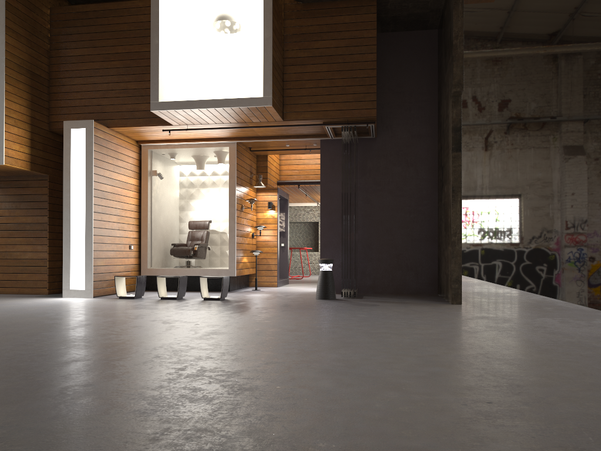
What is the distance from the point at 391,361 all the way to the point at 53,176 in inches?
330

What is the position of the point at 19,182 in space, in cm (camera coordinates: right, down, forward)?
(-527, -130, 976)

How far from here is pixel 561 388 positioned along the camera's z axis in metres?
2.95

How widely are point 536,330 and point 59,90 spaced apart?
8976mm

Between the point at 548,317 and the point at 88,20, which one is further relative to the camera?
the point at 88,20

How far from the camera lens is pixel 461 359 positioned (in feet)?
12.4

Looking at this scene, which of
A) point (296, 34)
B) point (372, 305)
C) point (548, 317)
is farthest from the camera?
point (296, 34)

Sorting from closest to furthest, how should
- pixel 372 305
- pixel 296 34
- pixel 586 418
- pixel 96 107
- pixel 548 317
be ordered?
pixel 586 418, pixel 548 317, pixel 372 305, pixel 296 34, pixel 96 107

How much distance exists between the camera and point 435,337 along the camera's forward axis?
4.77 metres

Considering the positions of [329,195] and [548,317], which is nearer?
[548,317]

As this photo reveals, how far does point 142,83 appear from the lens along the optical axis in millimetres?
9382

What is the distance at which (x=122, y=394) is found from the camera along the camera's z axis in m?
2.79

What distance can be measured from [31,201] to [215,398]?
8528 mm

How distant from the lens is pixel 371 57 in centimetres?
875

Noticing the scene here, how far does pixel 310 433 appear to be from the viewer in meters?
2.19

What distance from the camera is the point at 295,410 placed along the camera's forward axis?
2.52 metres

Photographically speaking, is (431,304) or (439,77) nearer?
(431,304)

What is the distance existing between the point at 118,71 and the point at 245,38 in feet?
8.02

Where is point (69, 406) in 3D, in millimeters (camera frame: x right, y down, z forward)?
(-1149, 768, 2586)

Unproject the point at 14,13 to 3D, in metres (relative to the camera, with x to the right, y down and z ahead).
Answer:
(-4.82, -4.02, 8.77)

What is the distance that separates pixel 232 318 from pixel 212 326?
67 cm

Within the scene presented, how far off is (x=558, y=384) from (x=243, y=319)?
375 centimetres

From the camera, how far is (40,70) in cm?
943
